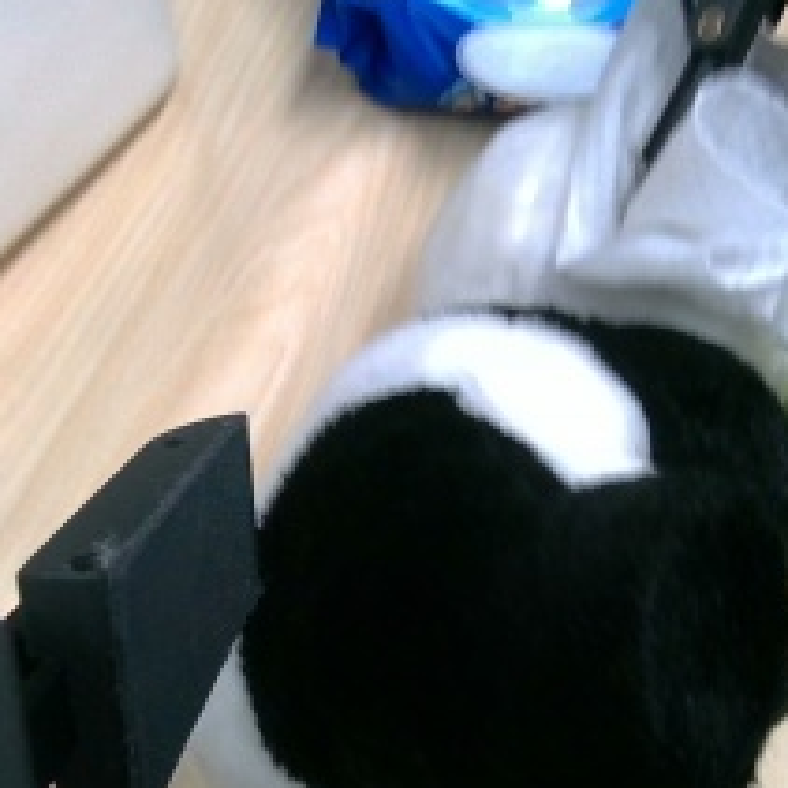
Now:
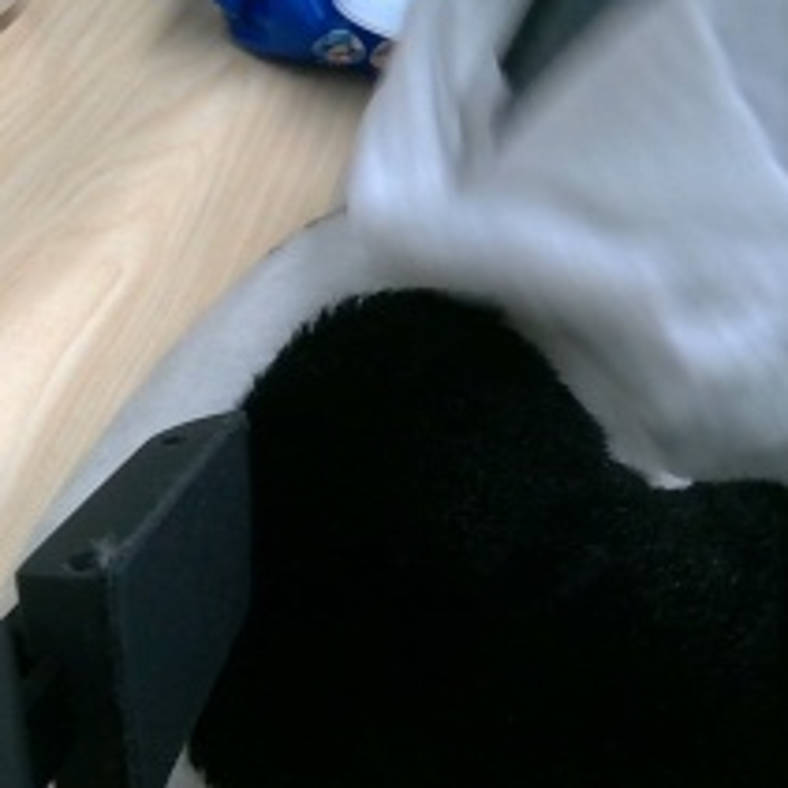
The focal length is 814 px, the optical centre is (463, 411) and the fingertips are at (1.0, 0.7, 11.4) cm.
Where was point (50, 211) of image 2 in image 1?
[218, 295]
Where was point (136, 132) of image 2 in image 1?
[284, 205]
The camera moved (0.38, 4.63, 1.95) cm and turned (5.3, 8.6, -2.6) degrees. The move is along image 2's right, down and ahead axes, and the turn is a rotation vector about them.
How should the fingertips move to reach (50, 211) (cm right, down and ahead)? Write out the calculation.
Match in image 1: (218, 295)
Lens distortion: small
Without the rotation = (218, 295) rotated by (-5.3, -8.6, 2.6) degrees = (85, 352)
Disparity in y = 352 − 211 = 141 px
Pixels from centre = 352 − 411 = -59 px
Depth = (focal length × move down − pixels from centre × move ahead) ÷ disparity = (814 × 4.63 − (-59) × 1.95) ÷ 141 = (3768.82 − (-115.05)) ÷ 141 = 3883.87 ÷ 141 = 27.5 cm
Right of the camera ≈ -14.1 cm
Down from the camera ≈ -6.8 cm
Offset = (right, down, depth) − fingertips = (-14.1, -6.8, 27.5) − (1.0, 0.7, 11.4) = (-15.1, -7.5, 16.1) cm
Would closing now pinch that exact spot? no
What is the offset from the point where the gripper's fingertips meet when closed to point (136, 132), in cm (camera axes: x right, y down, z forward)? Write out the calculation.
Match in image 1: (284, 205)
Lens distortion: small
Without the rotation = (284, 205) rotated by (-5.3, -8.6, 2.6) degrees = (164, 265)
Disparity in y = 265 − 132 = 133 px
Pixels from centre = 265 − 411 = -146 px
Depth = (focal length × move down − pixels from centre × move ahead) ÷ disparity = (814 × 4.63 − (-146) × 1.95) ÷ 133 = (3768.82 − (-284.7)) ÷ 133 = 4053.52 ÷ 133 = 30.5 cm
Right of the camera ≈ -12.4 cm
Down from the camera ≈ -10.5 cm
Offset = (right, down, depth) − fingertips = (-12.4, -10.5, 30.5) − (1.0, 0.7, 11.4) = (-13.4, -11.2, 19.1) cm
Would closing now pinch that exact spot? no
